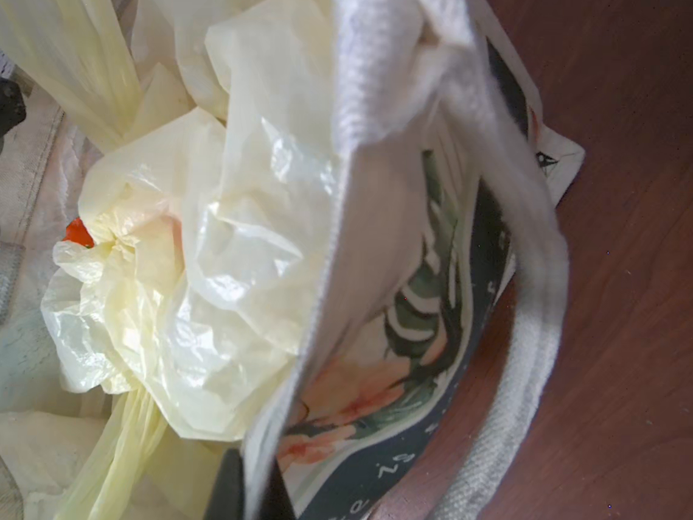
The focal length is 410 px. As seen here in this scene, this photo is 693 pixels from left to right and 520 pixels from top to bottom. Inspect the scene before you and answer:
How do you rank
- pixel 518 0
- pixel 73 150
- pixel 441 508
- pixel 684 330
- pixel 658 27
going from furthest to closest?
pixel 518 0
pixel 658 27
pixel 684 330
pixel 73 150
pixel 441 508

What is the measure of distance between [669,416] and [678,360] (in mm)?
27

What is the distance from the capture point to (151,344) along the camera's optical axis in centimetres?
13.2

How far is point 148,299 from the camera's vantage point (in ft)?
0.434

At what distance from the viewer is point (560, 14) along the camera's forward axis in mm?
315

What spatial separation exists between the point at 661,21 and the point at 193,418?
336 millimetres

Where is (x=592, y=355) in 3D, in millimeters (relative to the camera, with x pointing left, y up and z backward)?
(-131, -49, -274)

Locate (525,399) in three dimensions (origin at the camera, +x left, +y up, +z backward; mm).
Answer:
(-40, -31, -113)

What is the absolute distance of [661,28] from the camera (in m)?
0.290

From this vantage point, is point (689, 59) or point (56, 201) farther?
point (689, 59)

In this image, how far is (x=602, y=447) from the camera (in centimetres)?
26.5

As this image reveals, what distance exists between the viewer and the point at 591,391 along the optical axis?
0.271 metres

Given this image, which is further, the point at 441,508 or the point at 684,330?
the point at 684,330

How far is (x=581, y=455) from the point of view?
268mm

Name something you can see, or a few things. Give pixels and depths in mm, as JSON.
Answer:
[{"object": "pale-yellow plastic bag", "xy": [236, 234], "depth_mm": 97}]

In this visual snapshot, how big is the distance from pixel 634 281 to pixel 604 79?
0.388 ft

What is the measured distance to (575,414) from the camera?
0.272 m

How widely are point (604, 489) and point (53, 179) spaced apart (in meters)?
0.325
